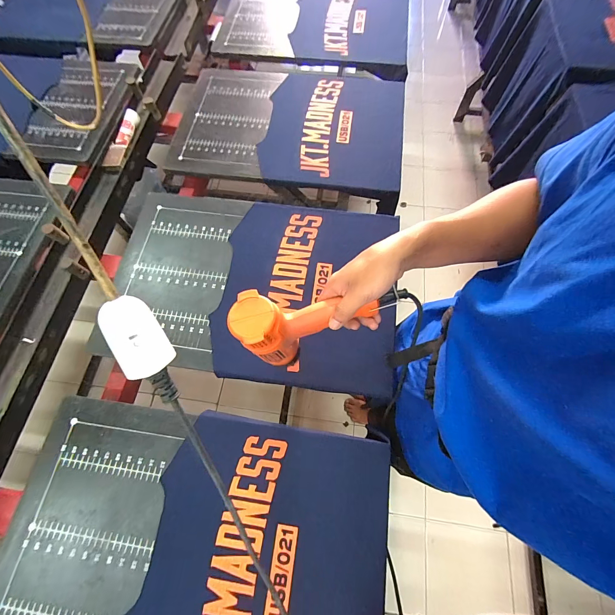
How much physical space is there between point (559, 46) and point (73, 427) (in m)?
1.66

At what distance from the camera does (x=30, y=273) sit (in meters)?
0.68

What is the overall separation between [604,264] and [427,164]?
6.611ft

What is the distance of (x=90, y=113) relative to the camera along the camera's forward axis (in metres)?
0.87

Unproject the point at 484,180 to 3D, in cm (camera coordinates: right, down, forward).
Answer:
(114.6, -81.9, 196.1)

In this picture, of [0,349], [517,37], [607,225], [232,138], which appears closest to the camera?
[607,225]

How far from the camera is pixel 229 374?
1.893 feet

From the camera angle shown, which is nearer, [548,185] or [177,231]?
[548,185]

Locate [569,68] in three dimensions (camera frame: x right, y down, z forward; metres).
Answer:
(0.763, -0.696, 0.883)

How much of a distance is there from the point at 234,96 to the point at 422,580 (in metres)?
1.76

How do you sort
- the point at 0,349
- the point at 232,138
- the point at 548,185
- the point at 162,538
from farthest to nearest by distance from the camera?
1. the point at 232,138
2. the point at 0,349
3. the point at 162,538
4. the point at 548,185

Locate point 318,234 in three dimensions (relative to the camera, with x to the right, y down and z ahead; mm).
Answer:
(26, -166, 691)

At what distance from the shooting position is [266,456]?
0.52 meters

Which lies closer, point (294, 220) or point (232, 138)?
point (294, 220)

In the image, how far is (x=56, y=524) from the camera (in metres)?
0.49

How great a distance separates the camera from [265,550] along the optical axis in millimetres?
464

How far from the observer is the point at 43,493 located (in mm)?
508

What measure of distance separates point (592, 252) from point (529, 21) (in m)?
1.43

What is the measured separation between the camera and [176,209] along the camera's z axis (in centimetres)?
72.7

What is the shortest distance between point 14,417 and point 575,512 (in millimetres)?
800

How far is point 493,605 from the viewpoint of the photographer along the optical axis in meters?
1.04

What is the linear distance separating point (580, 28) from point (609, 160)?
3.910 ft

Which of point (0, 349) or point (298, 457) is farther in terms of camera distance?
point (0, 349)
